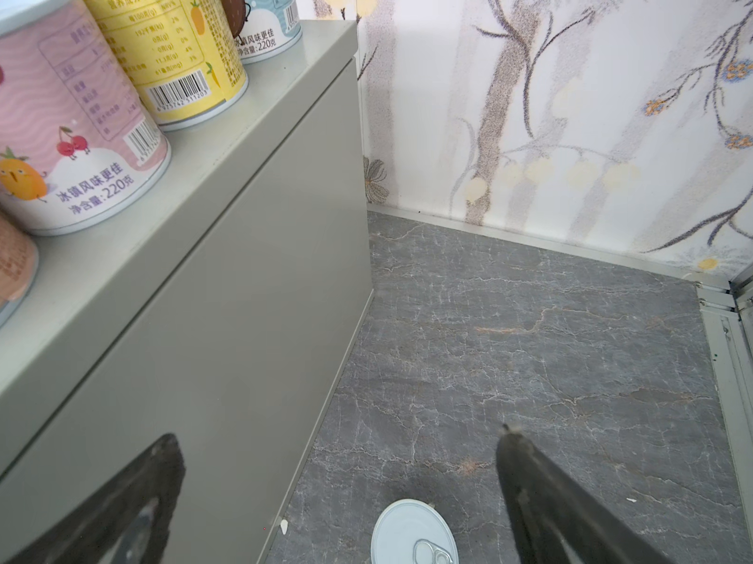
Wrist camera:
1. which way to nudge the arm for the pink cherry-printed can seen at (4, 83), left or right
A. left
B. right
A
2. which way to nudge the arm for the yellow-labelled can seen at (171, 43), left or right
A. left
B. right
A
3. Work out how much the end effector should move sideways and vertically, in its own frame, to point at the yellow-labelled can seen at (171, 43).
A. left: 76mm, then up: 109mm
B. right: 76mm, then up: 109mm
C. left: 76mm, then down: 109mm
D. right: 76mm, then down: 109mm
A
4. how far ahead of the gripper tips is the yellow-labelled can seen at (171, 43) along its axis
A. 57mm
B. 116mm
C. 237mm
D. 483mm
B
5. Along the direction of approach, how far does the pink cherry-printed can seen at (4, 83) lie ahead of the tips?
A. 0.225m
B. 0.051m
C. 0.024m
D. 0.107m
B
